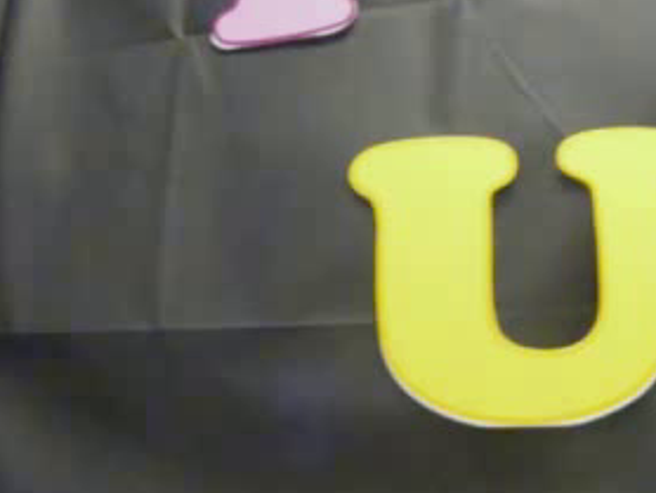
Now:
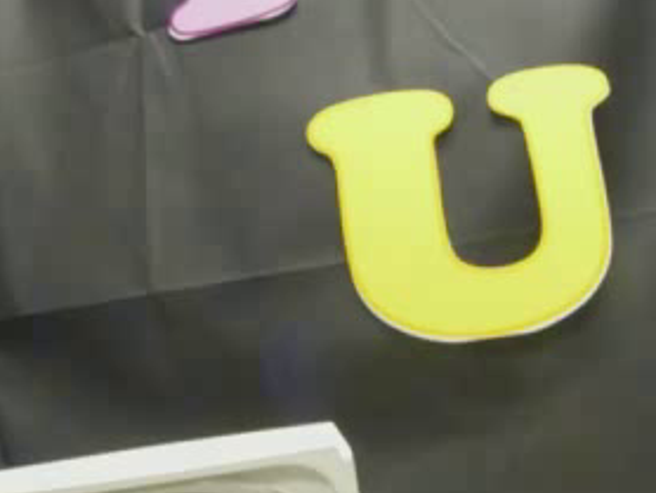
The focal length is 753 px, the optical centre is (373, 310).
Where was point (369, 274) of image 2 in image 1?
[400, 341]
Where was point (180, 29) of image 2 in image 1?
[224, 38]
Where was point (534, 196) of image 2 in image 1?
[595, 273]
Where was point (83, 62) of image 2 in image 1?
[116, 62]
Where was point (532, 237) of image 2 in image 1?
[587, 318]
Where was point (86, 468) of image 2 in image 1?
out of view
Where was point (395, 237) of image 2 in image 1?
[434, 301]
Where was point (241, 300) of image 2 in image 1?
[256, 350]
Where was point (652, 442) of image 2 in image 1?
out of view
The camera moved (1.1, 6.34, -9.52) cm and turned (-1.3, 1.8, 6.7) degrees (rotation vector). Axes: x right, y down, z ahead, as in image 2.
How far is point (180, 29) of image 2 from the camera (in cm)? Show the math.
Same point in image 1: (224, 38)
Lens distortion: too large to triangulate
Depth by eye ≈ 100.3 cm
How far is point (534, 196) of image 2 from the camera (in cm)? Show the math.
Same point in image 1: (595, 273)
Lens distortion: too large to triangulate
Depth by eye ≈ 88.8 cm
